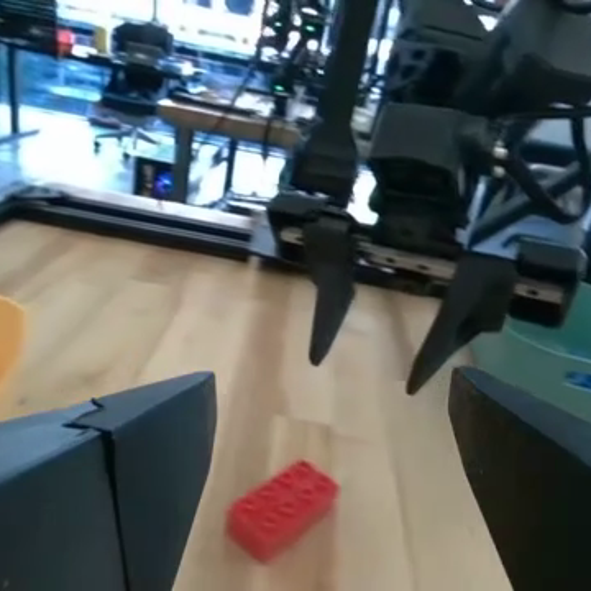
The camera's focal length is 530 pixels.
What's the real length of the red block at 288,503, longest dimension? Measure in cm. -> Around 6.7 centimeters
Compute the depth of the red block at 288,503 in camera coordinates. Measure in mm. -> Around 305 millimeters
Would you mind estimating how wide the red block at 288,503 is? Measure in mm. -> Around 36 millimeters
